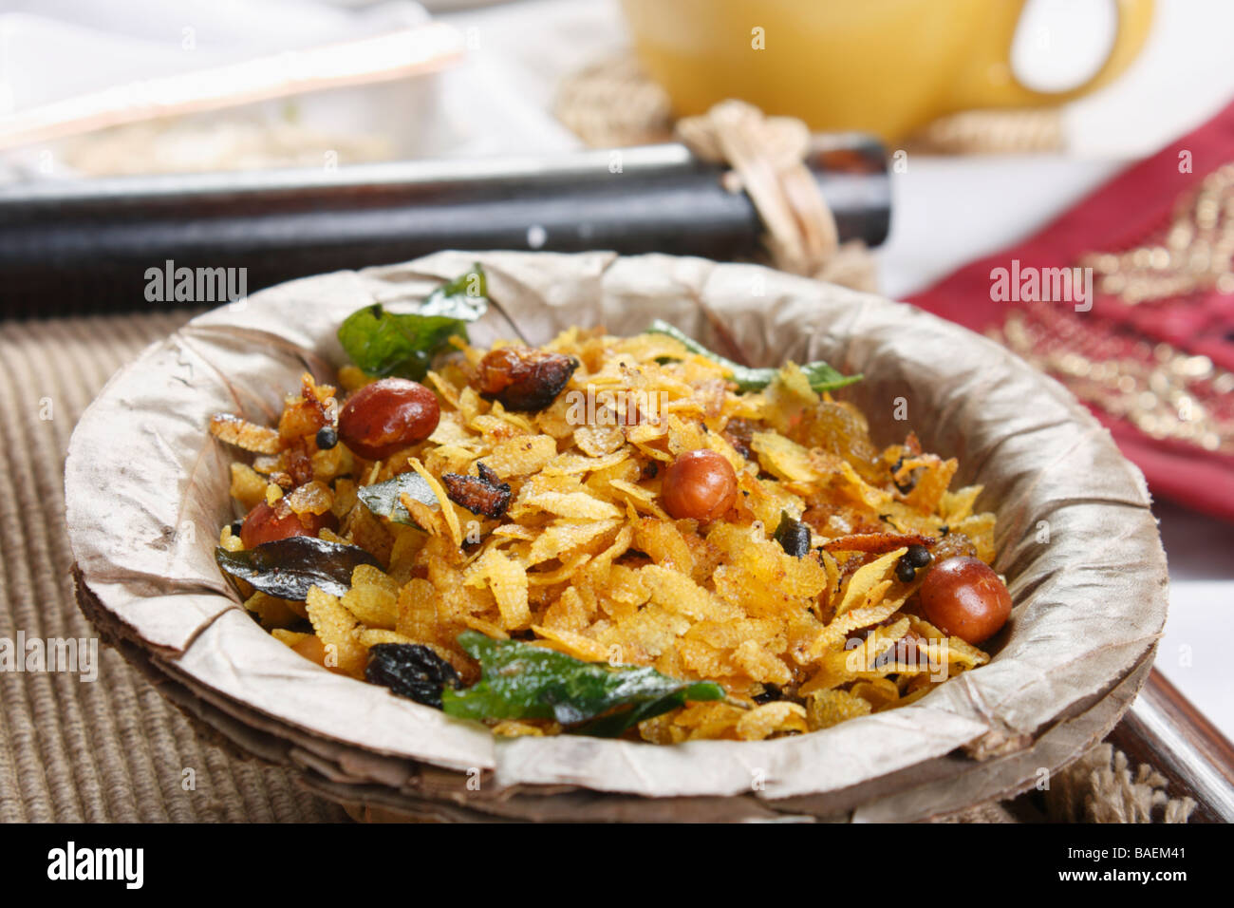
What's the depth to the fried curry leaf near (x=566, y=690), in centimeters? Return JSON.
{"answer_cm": 22.9}
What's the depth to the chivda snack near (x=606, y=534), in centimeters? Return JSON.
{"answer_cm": 25.3}
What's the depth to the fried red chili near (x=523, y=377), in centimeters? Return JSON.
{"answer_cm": 27.2}
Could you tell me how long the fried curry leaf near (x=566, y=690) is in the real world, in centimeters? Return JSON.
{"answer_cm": 3.7}
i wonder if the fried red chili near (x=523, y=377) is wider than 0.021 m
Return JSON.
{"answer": false}
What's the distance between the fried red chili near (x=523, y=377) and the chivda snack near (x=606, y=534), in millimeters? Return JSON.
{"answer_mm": 33}
